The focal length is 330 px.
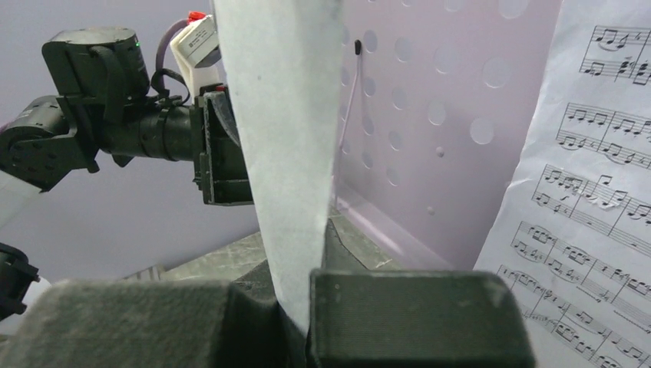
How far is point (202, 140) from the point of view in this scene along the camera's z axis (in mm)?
299

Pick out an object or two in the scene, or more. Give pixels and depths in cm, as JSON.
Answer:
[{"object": "desk", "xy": [223, 259], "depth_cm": 88.4}]

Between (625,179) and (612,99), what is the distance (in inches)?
1.75

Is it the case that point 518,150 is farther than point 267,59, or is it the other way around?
point 518,150

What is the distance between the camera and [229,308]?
0.035 meters

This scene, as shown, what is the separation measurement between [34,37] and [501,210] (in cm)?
73.9

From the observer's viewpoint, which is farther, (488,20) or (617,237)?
(488,20)

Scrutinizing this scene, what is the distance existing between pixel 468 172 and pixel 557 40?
0.114 m

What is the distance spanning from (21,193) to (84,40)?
169mm

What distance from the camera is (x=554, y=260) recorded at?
0.725 ft

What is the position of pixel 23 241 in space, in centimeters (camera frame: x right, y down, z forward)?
(-62.7, 12.1, 67.0)

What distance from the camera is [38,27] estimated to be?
547 millimetres

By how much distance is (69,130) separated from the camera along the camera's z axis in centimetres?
30.0

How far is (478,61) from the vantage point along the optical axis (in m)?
0.226

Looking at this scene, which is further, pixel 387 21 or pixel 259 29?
pixel 387 21

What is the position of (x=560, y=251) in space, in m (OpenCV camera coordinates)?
(0.151, 0.045, 0.217)

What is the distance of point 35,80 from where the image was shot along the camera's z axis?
22.70 inches

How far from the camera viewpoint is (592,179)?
0.627 feet
